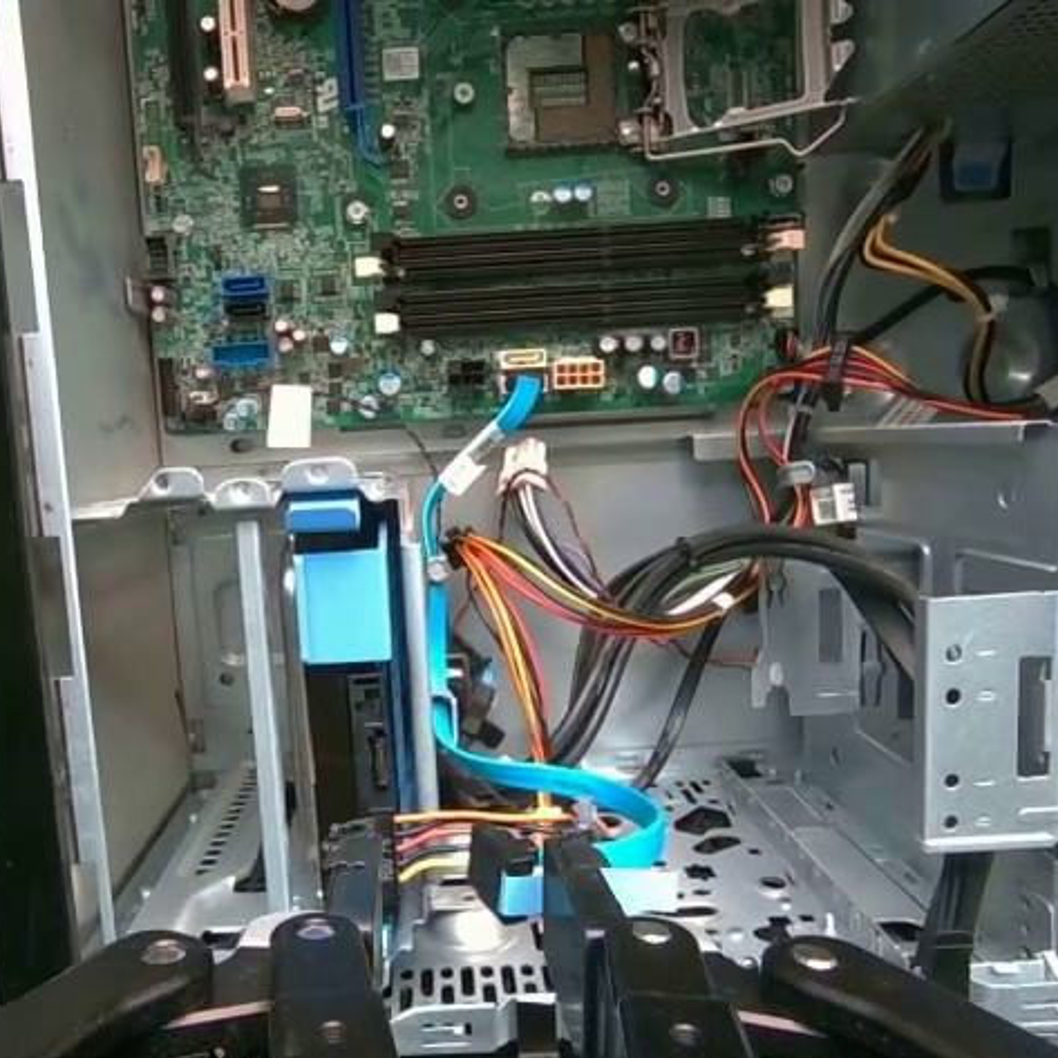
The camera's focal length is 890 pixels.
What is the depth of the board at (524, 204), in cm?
33.9
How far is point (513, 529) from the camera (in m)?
0.358
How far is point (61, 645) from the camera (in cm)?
20.2
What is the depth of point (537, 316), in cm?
33.5
